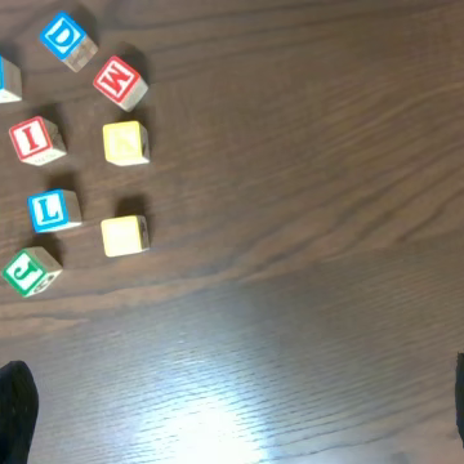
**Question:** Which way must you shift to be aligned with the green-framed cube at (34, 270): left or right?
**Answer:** Left.

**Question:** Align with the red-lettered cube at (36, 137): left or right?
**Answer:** Left.

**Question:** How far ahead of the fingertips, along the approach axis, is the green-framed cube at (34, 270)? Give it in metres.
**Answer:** 0.232 m.

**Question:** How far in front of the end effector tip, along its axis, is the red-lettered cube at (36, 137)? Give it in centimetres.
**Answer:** 27.6 cm.

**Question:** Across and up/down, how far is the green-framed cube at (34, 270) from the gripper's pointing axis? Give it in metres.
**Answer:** 0.170 m left, 0.105 m down.

